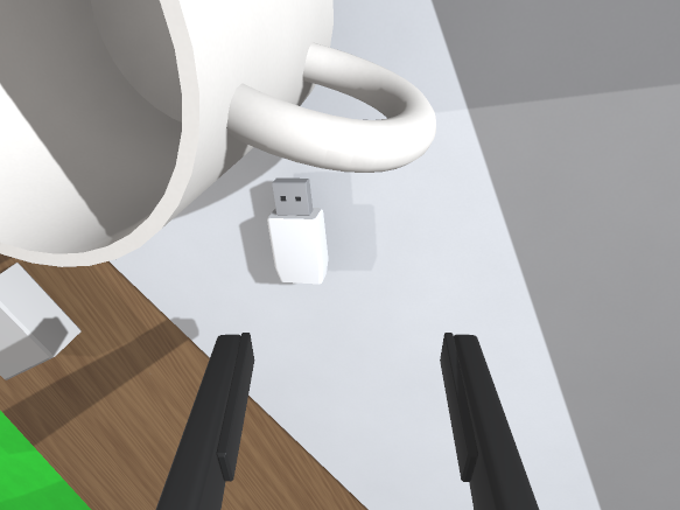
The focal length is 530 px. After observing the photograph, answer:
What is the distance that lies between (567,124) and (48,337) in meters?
0.22

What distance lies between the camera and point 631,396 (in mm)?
194

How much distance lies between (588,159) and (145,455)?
0.864 feet

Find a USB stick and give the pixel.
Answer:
(298, 233)

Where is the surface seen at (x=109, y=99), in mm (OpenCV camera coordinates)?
(-71, -47, 162)

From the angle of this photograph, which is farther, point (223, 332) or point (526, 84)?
point (223, 332)

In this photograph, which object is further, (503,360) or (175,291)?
(175,291)

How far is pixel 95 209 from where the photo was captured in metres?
0.12

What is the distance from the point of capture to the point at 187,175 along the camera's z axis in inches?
3.51

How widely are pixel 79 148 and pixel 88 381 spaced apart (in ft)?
0.54

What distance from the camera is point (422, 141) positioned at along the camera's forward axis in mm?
105

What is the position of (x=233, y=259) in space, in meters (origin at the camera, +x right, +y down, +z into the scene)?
(-0.041, 0.002, 0.205)

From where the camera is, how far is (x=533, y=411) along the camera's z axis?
20.8 cm

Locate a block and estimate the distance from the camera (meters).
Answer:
(16,323), 0.225 meters

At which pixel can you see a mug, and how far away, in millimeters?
[117, 104], 164 millimeters

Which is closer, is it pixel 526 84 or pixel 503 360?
pixel 526 84

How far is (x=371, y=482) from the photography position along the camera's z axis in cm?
25.3

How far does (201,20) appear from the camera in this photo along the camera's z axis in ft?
0.26

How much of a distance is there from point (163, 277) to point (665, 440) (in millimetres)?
207

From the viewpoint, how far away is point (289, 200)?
0.18m
